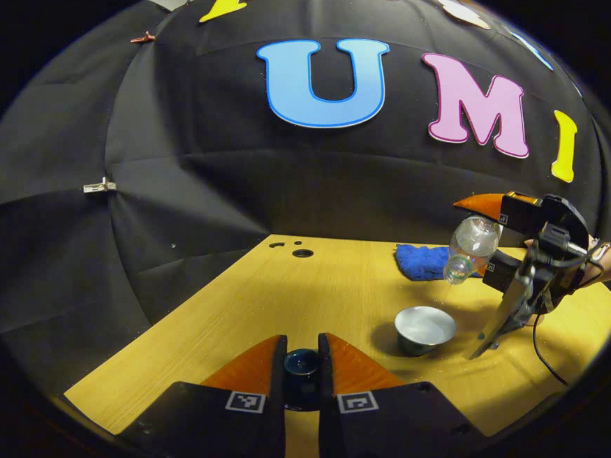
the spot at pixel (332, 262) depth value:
54 centimetres
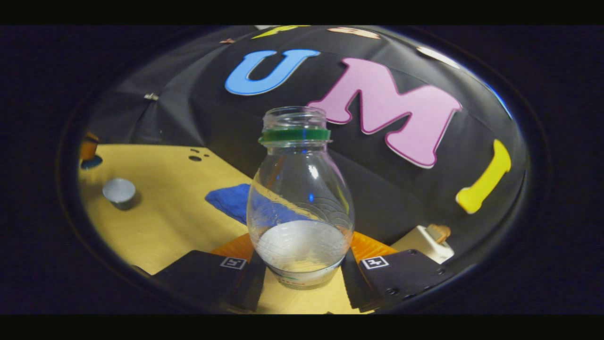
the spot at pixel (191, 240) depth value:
17 centimetres
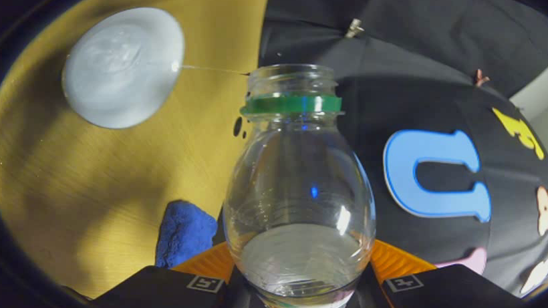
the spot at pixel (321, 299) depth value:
8 centimetres
